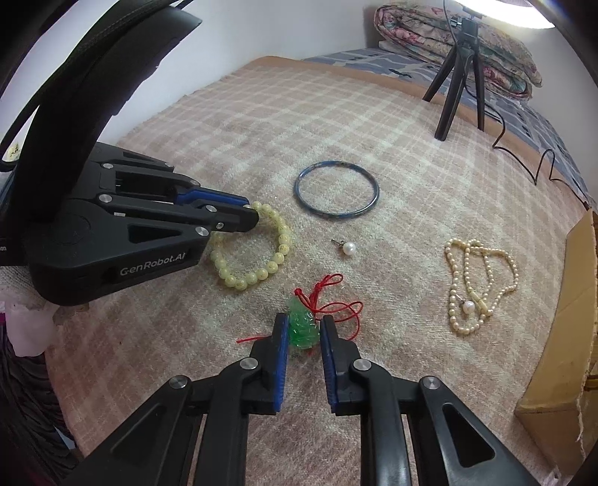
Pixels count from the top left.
pixel (343, 178) distance to camera (inches):
7.4
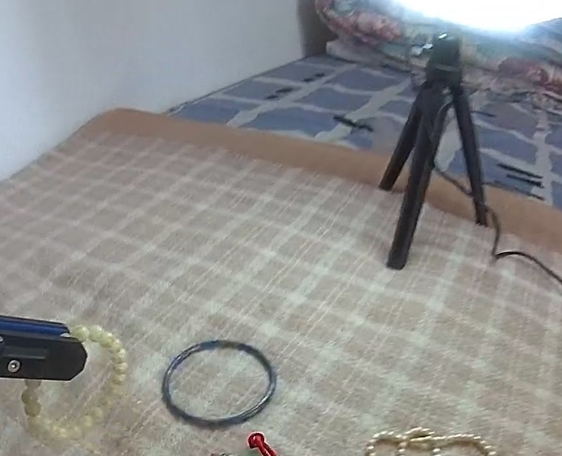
pixel (444, 286) distance to camera (inches):
14.8
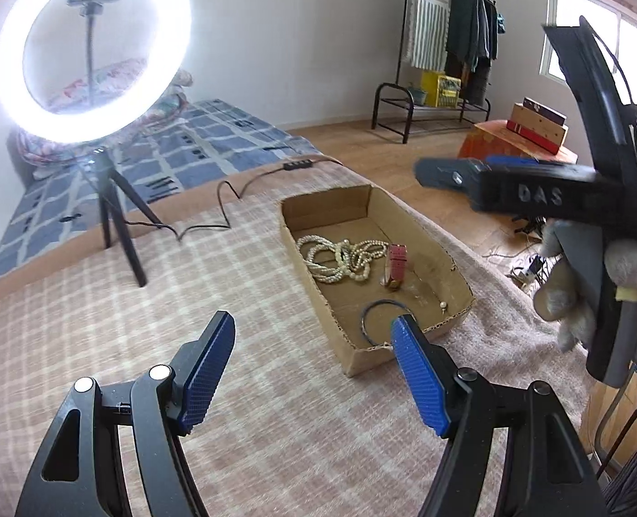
pixel (184, 29) distance to camera (inches):
8.6
